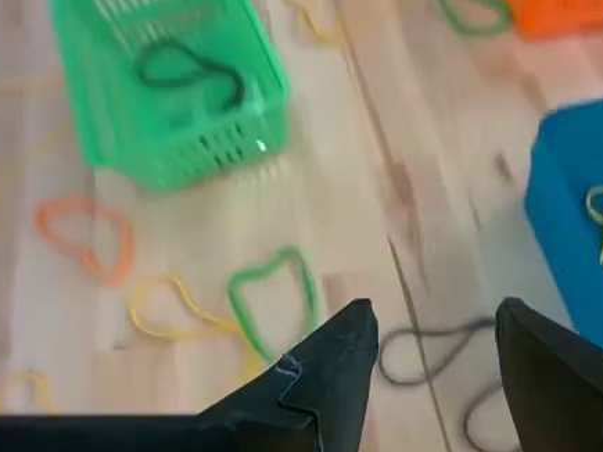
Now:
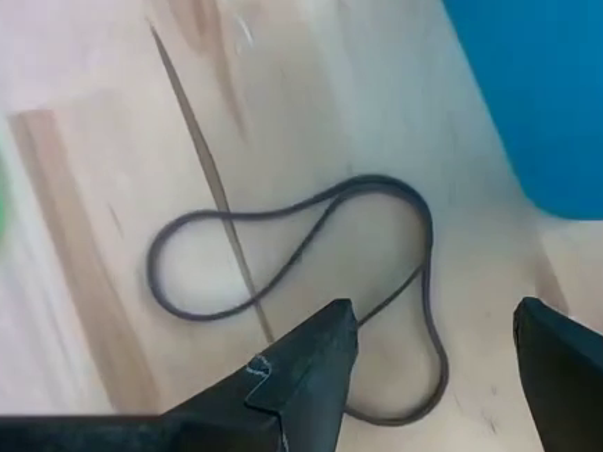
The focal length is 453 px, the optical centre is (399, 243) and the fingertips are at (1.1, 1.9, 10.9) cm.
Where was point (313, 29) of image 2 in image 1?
[467, 243]
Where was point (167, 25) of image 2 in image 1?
[396, 239]
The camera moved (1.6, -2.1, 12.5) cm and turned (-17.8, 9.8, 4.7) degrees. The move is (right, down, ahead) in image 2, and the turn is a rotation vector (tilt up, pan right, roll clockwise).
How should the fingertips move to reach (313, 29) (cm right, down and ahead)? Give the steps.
Same point in image 1: (467, 243)
Lens distortion: small
Corrected for the turn = (467, 243) rotated by (17.8, -9.8, -4.7) degrees = (384, 96)
Parallax in x = 384 - 313 = 71 px
Pixels from centre = 384 - 399 = -15 px
Depth = (focal length × move right - pixels from centre × move ahead) / parallax = (453 × 1.6 - (-15) × 12.5) / 71 = (724.8 - (-187.5)) / 71 = 912.3 / 71 = 12.8 cm
Right of the camera = (x - centre x) × depth / focal length = (313 - 399) × 12.8 / 453 = -2.4 cm
Down from the camera = (y - centre y) × depth / focal length = (29 - 243) × 12.8 / 453 = -6.0 cm
From the fingertips = (right, down, depth) - fingertips = (-2.4, -6.0, 12.8) - (1.1, 1.9, 10.9) = (-3.5, -7.9, 1.9) cm
Between the fingers? no
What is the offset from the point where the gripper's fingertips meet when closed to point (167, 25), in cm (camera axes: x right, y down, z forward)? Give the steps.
Same point in image 1: (396, 239)
Lens distortion: small
Corrected for the turn = (396, 239) rotated by (17.8, -9.8, -4.7) degrees = (308, 95)
Parallax in x = 308 - 167 = 141 px
Pixels from centre = 308 - 399 = -91 px
Depth = (focal length × move right - pixels from centre × move ahead) / parallax = (453 × 1.6 - (-91) × 12.5) / 141 = (724.8 - (-1137.5)) / 141 = 1862.3 / 141 = 13.2 cm
Right of the camera = (x - centre x) × depth / focal length = (167 - 399) × 13.2 / 453 = -6.8 cm
Down from the camera = (y - centre y) × depth / focal length = (25 - 243) × 13.2 / 453 = -6.4 cm
From the fingertips = (right, down, depth) - fingertips = (-6.8, -6.4, 13.2) - (1.1, 1.9, 10.9) = (-7.9, -8.3, 2.3) cm
Between the fingers? no
